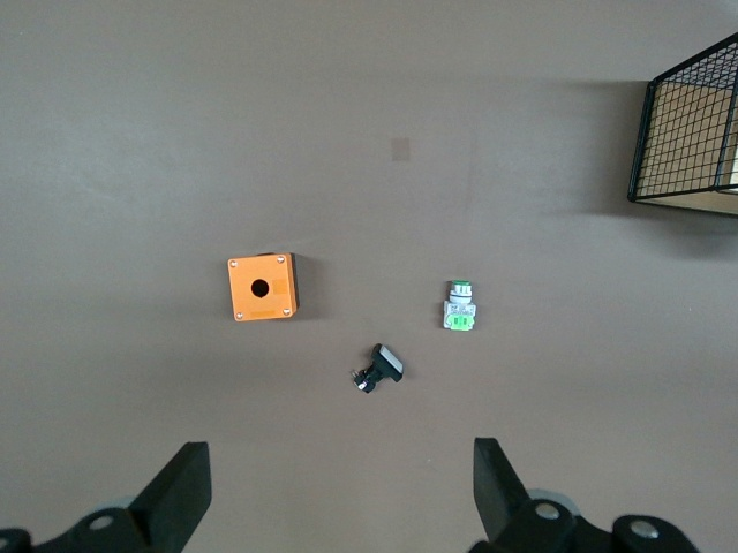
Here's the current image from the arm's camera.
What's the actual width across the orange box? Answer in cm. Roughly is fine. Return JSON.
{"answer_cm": 8}
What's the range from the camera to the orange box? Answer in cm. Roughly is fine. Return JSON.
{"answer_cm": 54}
